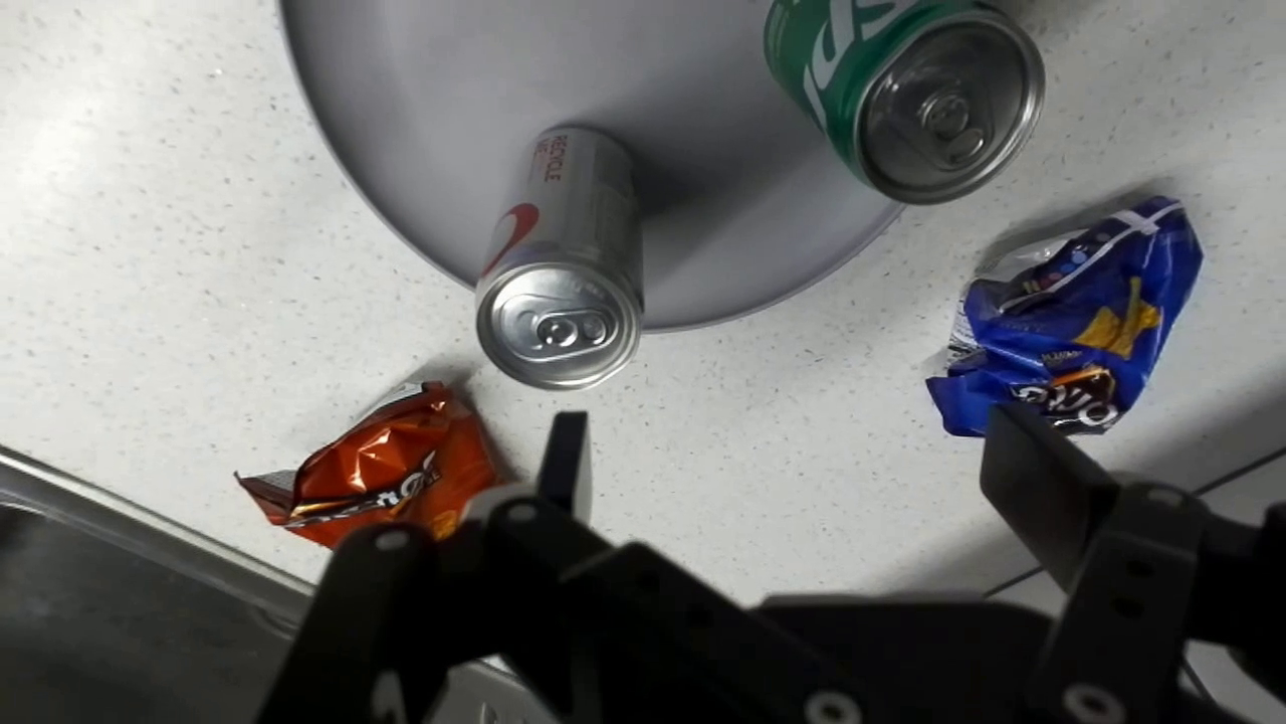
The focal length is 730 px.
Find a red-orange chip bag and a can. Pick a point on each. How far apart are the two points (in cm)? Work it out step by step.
Red-orange chip bag: pixel (404, 469), depth ≈ 35.4 cm
Can: pixel (560, 288), depth ≈ 22.8 cm
Offset in the image plane ≈ 11.8 cm
Depth offset = 35.4 − 22.8 = 12.6 cm
Total distance = √(offset in the image plane² + depth offset²) = √(11.8² + 12.6²) = 17.3 cm
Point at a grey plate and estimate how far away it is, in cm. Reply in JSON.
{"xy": [439, 78], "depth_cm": 29.2}
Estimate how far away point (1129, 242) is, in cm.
30.9
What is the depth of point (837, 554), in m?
0.498
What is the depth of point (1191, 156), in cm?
33.4
